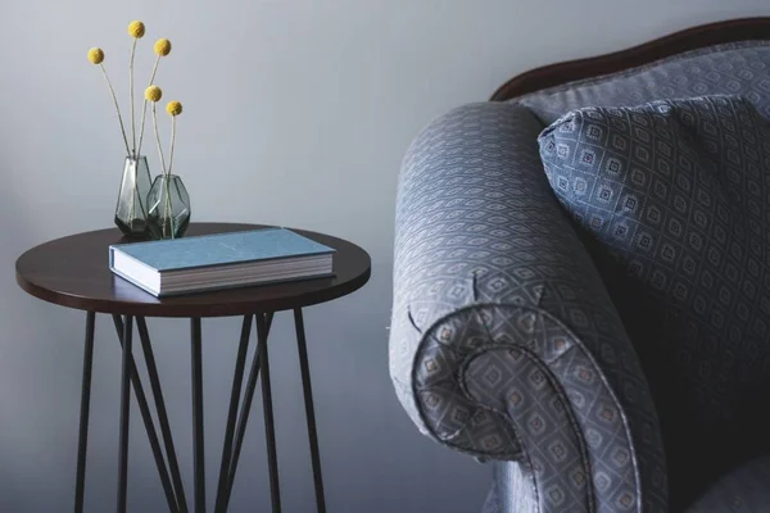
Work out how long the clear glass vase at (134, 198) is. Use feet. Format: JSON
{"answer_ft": 0.3}
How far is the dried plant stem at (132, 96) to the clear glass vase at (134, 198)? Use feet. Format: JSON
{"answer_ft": 0.9}
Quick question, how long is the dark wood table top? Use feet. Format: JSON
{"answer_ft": 1.4}
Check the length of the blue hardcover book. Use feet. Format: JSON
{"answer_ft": 0.9}
